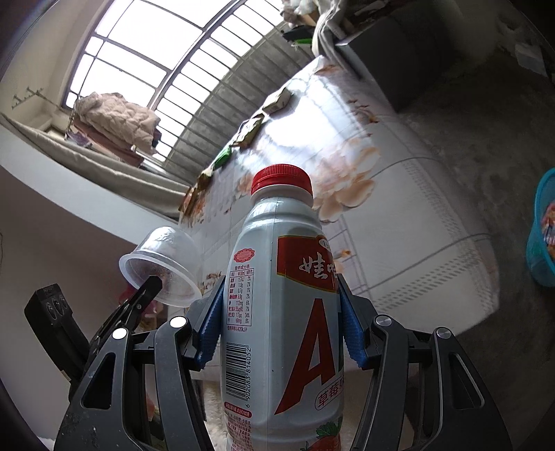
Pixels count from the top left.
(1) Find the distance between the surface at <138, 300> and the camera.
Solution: Approx. 160 mm
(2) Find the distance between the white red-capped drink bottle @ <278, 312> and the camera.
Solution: Approx. 77 mm
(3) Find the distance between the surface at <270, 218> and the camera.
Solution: Approx. 104 mm
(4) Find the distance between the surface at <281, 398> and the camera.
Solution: Approx. 61 mm
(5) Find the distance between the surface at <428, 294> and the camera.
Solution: Approx. 115 mm
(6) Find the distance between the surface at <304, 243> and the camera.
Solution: Approx. 95 mm
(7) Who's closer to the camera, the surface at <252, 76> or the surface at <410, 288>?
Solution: The surface at <410, 288>
